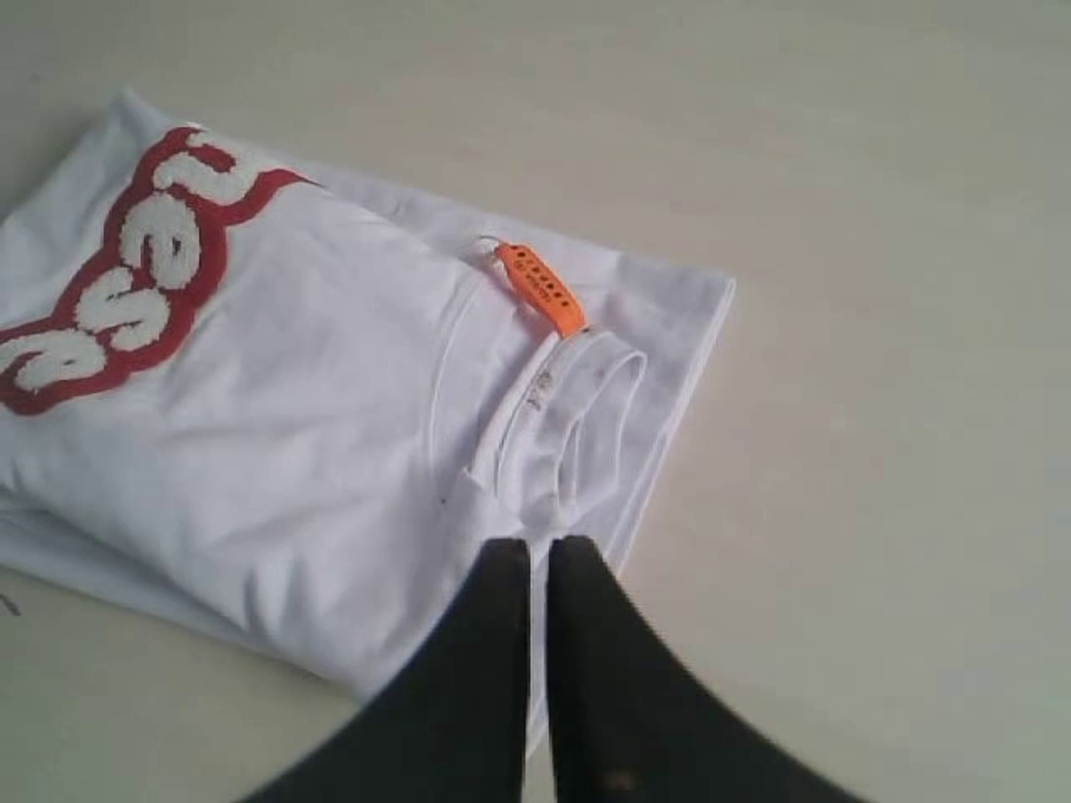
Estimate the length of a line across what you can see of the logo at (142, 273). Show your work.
True size ≈ 15.4 cm
Edges: (28, 414), (244, 149)
Size in pixels = sqrt((244 - 28)^2 + (414 - 149)^2) = 342 px
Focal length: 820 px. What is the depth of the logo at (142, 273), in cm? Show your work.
Depth = focal length * true size / size in pixels = 820 * 15.4 / 342 = 36.9 cm
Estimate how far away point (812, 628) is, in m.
0.30
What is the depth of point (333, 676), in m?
0.28
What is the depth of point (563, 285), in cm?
35.8
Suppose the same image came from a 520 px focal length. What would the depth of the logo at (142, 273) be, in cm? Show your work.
Depth = focal length * true size / size in pixels = 520 * 15.4 / 342 = 23.4 cm
